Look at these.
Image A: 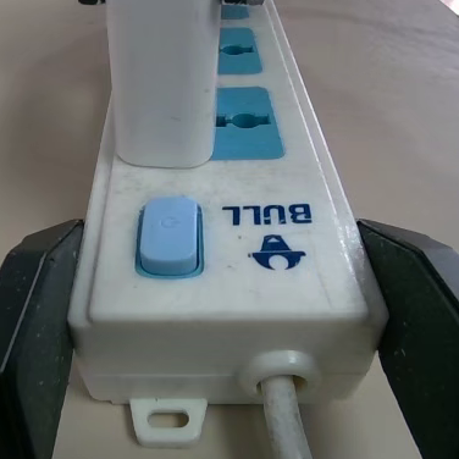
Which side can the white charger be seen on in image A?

left

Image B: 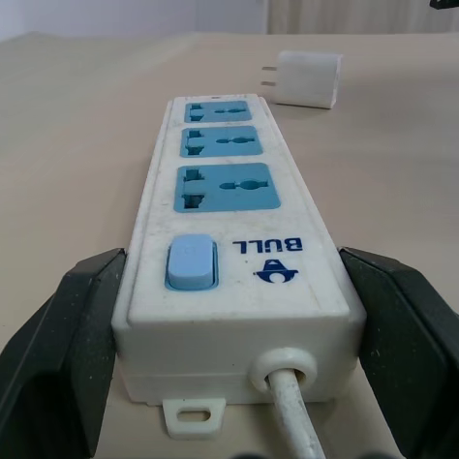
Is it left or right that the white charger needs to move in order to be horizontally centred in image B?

left

